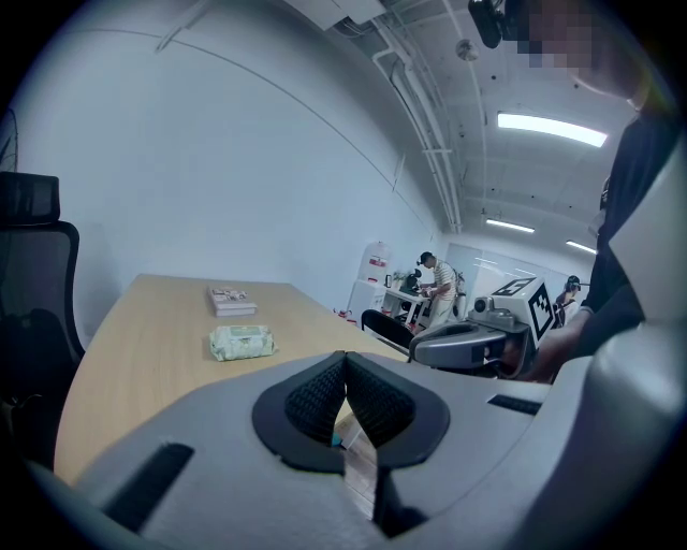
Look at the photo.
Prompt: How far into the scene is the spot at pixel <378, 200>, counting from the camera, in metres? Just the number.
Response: 1.862

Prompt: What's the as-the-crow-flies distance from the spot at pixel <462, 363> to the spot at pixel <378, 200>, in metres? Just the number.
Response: 2.003

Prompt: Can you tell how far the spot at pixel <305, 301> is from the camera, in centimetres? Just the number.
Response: 98.0

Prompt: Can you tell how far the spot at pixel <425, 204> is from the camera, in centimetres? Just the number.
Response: 305.0

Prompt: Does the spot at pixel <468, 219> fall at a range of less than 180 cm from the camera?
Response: Nope

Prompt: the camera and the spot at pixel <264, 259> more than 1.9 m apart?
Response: Nope

